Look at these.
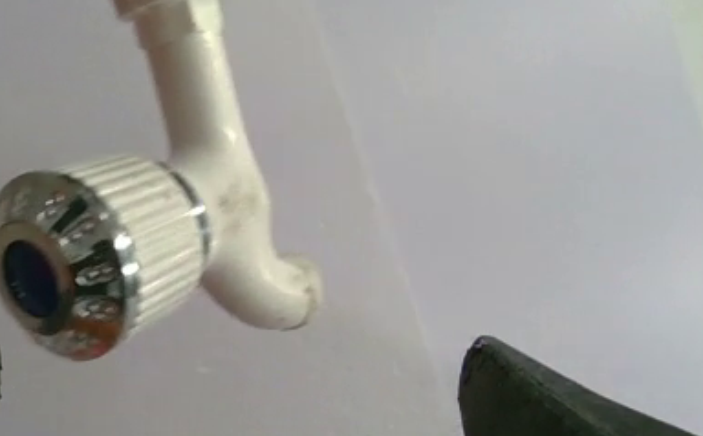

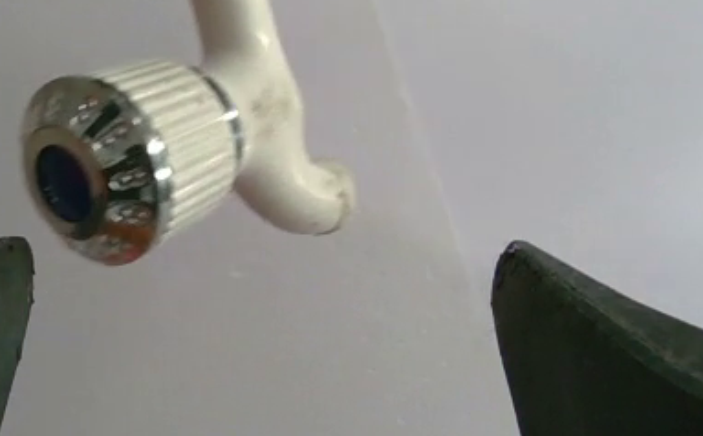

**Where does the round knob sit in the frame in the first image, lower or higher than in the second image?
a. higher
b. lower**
b

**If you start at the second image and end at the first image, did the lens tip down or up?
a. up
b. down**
a

